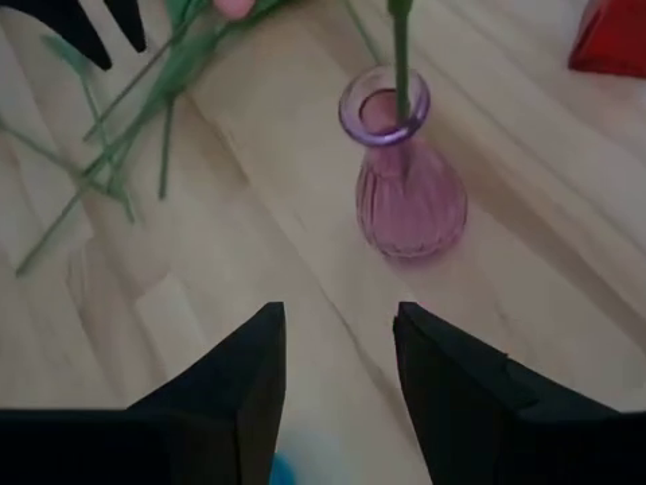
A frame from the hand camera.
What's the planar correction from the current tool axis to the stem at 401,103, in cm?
It's 2.4 centimetres to the right and 4.8 centimetres up in the gripper's frame.
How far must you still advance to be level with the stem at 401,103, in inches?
Still 2.5 inches.
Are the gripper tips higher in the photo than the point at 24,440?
Yes.
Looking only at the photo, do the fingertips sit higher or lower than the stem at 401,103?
The fingertips are lower in the photo.
